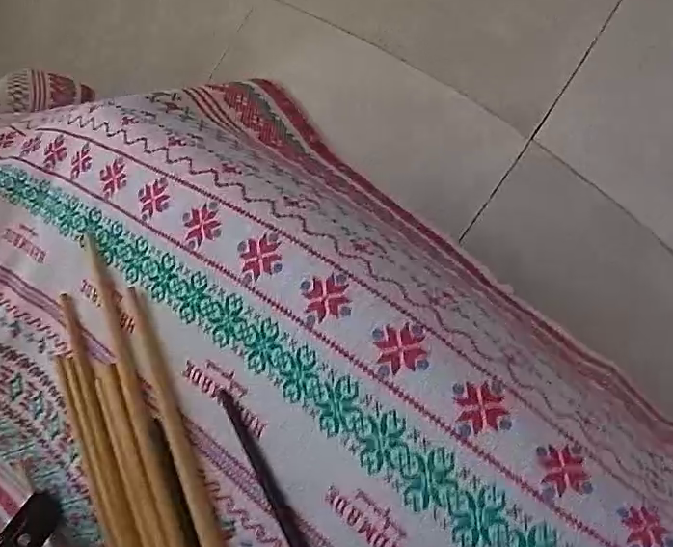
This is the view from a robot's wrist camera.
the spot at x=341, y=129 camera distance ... 0.496 meters
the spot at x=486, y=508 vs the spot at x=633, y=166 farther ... The spot at x=633, y=166
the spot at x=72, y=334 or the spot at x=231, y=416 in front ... The spot at x=231, y=416
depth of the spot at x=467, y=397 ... 0.160 meters
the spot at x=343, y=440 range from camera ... 0.171 meters
